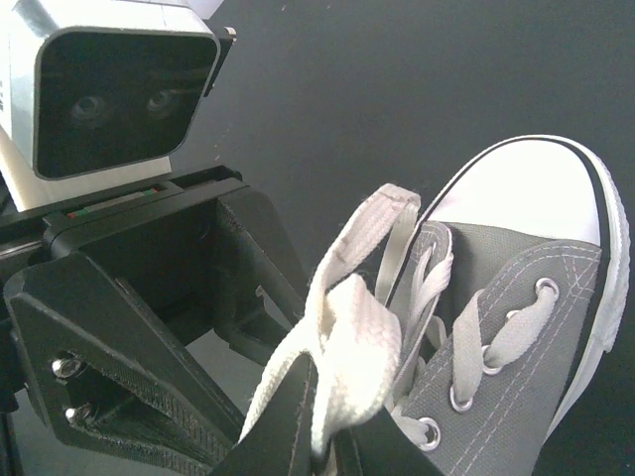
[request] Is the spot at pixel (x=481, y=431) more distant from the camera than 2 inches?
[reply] yes
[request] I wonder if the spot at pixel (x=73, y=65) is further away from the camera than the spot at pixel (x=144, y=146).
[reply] no
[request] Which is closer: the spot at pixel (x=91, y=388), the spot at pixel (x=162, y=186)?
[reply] the spot at pixel (x=91, y=388)
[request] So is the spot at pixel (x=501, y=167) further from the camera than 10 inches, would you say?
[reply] no
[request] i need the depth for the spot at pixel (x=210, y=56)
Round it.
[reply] 4 inches
